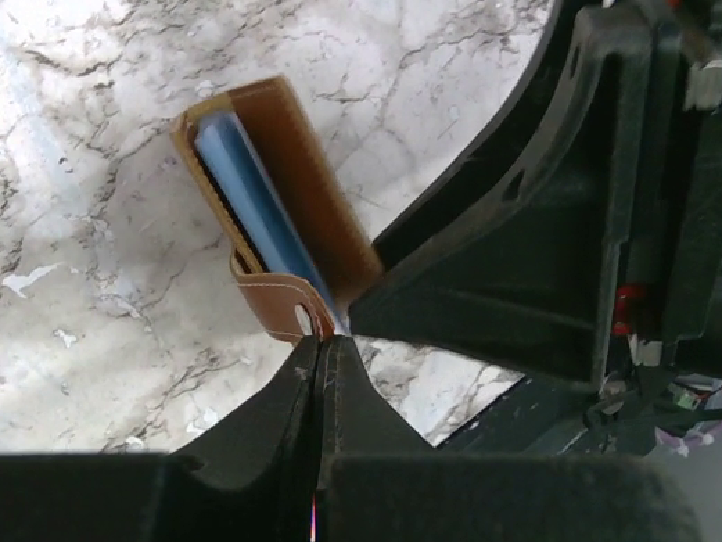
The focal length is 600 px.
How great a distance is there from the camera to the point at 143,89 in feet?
0.73

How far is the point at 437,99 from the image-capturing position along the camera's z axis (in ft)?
0.99

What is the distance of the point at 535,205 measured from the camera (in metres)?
0.15

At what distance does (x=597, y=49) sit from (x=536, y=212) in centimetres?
4.4

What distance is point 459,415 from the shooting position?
1.111 feet

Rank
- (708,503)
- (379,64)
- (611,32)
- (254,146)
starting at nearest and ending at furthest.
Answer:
(611,32), (254,146), (379,64), (708,503)

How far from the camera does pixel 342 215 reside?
18.7cm

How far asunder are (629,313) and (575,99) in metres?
0.07

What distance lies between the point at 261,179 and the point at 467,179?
0.224ft

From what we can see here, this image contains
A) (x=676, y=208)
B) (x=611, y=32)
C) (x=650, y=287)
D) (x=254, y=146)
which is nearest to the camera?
(x=611, y=32)

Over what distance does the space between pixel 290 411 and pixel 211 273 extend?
163 millimetres

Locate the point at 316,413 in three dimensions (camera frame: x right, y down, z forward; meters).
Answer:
(-0.007, 0.023, 0.098)

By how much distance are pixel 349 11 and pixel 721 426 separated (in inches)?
17.88

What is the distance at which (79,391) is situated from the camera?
0.740 ft

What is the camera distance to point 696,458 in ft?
1.62

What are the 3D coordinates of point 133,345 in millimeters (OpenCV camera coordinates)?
(-89, 29, 234)

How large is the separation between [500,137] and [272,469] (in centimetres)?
14.8

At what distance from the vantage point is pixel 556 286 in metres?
0.17

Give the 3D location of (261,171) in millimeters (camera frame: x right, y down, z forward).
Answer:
(-30, -30, 178)

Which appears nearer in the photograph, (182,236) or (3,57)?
(3,57)

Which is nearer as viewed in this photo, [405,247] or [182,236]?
[405,247]

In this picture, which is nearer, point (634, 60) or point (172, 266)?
point (634, 60)

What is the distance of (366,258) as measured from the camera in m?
0.19
